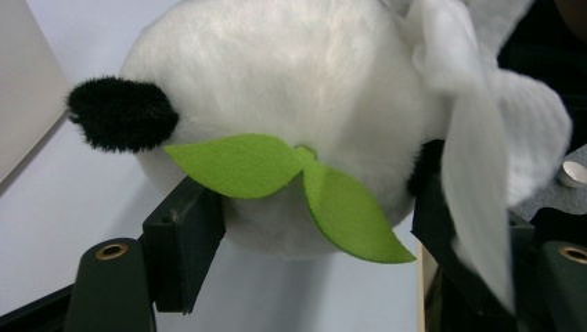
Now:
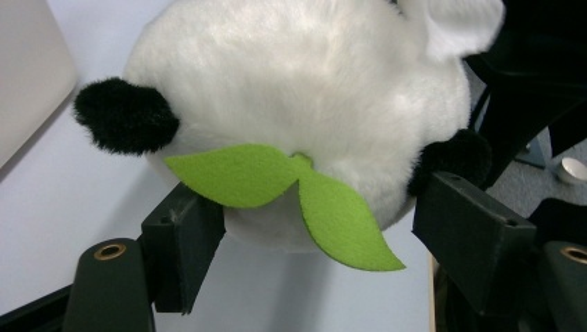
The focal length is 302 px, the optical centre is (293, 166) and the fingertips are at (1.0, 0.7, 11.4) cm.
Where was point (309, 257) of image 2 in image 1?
[307, 266]
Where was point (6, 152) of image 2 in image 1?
[6, 165]
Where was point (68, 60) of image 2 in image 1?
[60, 78]
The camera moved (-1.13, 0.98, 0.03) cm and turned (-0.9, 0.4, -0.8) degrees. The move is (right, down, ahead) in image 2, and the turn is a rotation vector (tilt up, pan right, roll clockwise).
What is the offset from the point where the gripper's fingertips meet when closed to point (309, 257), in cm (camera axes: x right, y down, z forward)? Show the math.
Match in image 1: (307, 266)
Lens distortion: small
With the camera's turn undone = (307, 266) rotated by (0.9, -0.4, 0.8) degrees = (303, 261)
Disparity in x = 303 - 309 = -6 px, too small to triangulate
Depth ≈ 20.1 cm
Right of the camera = (x - centre x) · depth / focal length = (309 - 293) · 20.1 / 302 = 1.1 cm
Down from the camera = (y - centre y) · depth / focal length = (257 - 166) · 20.1 / 302 = 6.1 cm
Offset = (right, down, depth) - fingertips = (1.1, 6.1, 20.1) - (1.0, 0.7, 11.4) = (0.1, 5.4, 8.7) cm
If I closed now, would that point be between the fingertips? no
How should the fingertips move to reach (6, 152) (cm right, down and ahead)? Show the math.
Match in image 1: (6, 165)
Lens distortion: small
With the camera's turn undone = (6, 165) rotated by (0.9, -0.4, 0.8) degrees = (2, 156)
Disparity in x = 2 - 6 = -4 px, too small to triangulate
Depth ≈ 19.8 cm
Right of the camera ≈ -19.1 cm
Down from the camera ≈ -0.9 cm
Offset = (right, down, depth) - fingertips = (-19.1, -0.9, 19.8) - (1.0, 0.7, 11.4) = (-20.1, -1.6, 8.4) cm
If I closed now, would that point be between the fingertips? no
